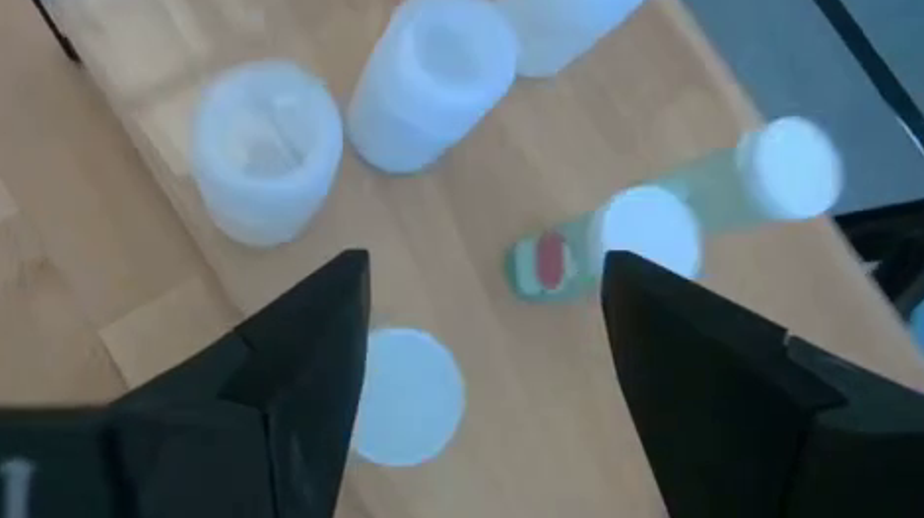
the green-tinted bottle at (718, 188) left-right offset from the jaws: 7.5 cm to the right
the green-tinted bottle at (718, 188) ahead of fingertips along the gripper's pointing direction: 7.4 cm
